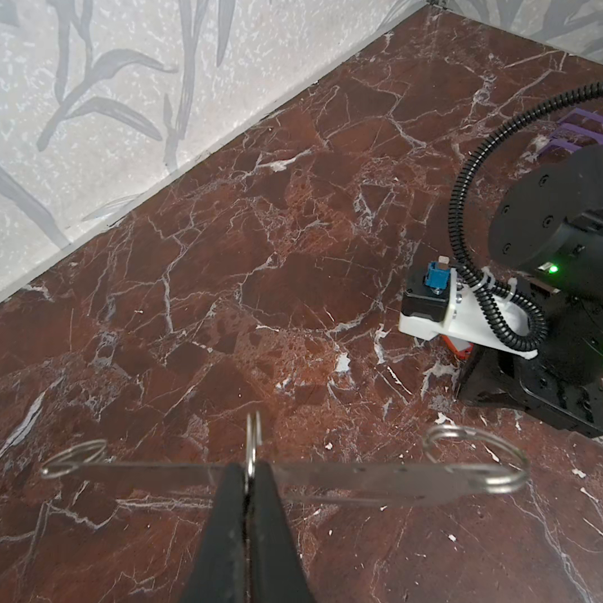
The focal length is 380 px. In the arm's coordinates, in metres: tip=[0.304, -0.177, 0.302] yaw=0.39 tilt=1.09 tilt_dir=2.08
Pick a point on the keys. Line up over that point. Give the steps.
Keys: pixel (354, 473)
Going straight down, the gripper lands at: (318, 534)
Gap right in the picture ≈ 0.038 m
Gap up in the picture ≈ 0.043 m
Picture right, in the arm's axes = (cos(yaw), sin(yaw)) = (cos(0.39), sin(0.39)) = (0.925, 0.380)
Picture up, in the arm's axes = (-sin(yaw), cos(yaw)) = (-0.380, 0.925)
Move = gap right × picture right + gap up × picture up = 0.038 × (0.925, 0.380) + 0.043 × (-0.380, 0.925) = (0.019, 0.054) m
Goal = tip + move = (0.304, -0.177) + (0.019, 0.054) = (0.323, -0.123) m
Length of the move = √(0.019² + 0.054²) = 0.057 m
Lined up already (within 0.02 m)? 0.057 ≥ 0.02, so no
